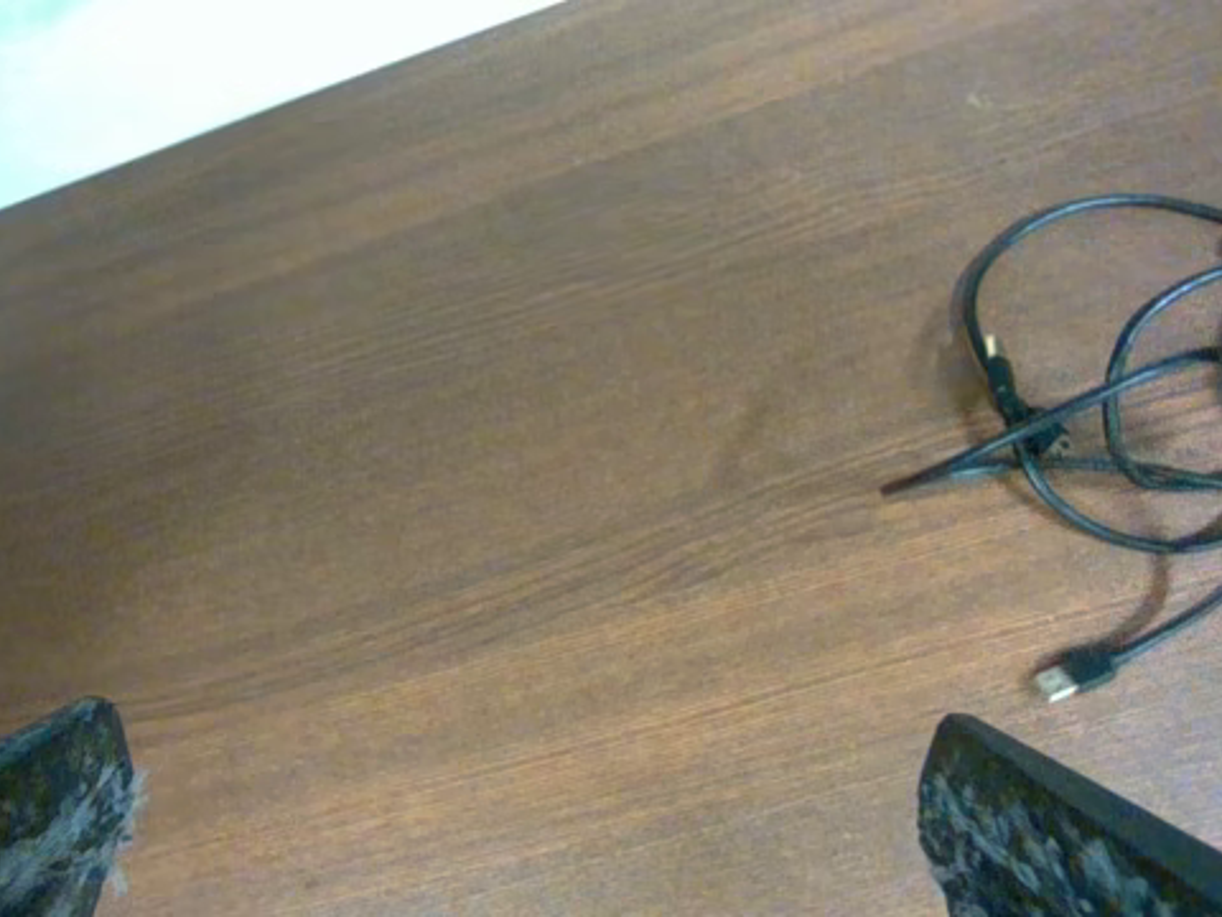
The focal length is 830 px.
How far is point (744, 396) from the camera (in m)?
0.447
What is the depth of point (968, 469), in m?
0.409
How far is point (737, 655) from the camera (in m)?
0.400
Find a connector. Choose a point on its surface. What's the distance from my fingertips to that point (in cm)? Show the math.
Where the fingertips would meet: at (532, 752), depth ≈ 9.5 cm
Connector: at (1085, 666), depth ≈ 36.7 cm
Forward = object depth - fingertip depth = 36.7 - 9.5 = 27.2 cm
Right of the fingertips ≈ 24.5 cm
Down from the fingertips ≈ 5.9 cm
Distance = √(forward² + right² + down²) = √(27.2² + 24.5² + 5.9²) = 37.1 cm
